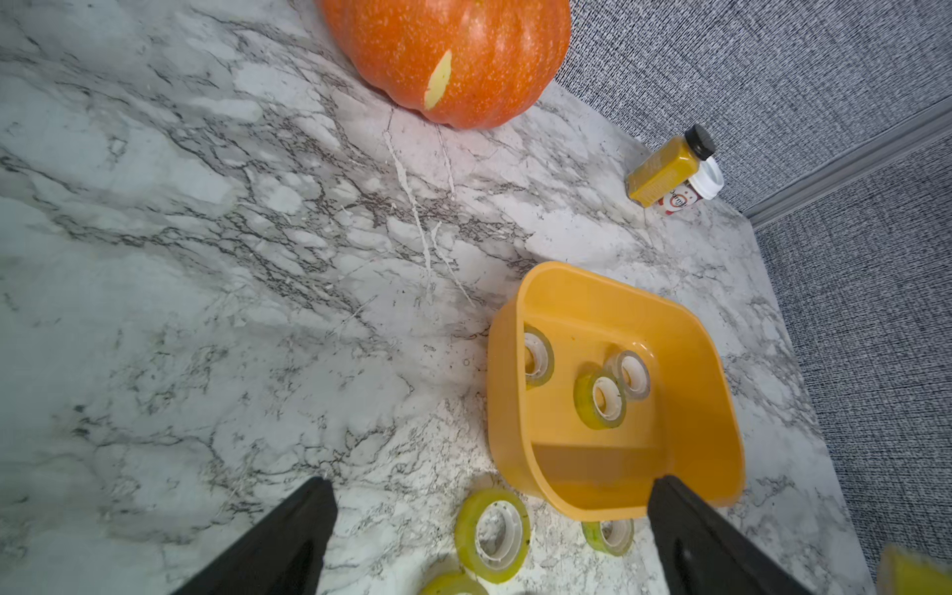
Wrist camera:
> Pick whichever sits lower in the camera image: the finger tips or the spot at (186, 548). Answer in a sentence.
In the camera image, the spot at (186, 548) appears lower than the finger tips.
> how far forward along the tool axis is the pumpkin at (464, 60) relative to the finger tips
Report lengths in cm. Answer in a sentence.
The fingertips would come level with the pumpkin at (464, 60) after a forward move of 22.6 centimetres.
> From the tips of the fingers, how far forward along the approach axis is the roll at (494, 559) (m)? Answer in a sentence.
The approach depth from the fingertips to the roll at (494, 559) is about 0.053 metres.
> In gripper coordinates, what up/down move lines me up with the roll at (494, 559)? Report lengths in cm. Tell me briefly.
It's 13.4 centimetres down in the gripper's frame.
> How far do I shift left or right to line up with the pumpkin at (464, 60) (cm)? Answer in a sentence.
The lateral move that lines the hand up with the pumpkin at (464, 60) is 1.5 centimetres to the left.
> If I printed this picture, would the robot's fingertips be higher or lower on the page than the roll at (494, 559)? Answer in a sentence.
In the picture, the robot's fingertips appear higher than the roll at (494, 559).
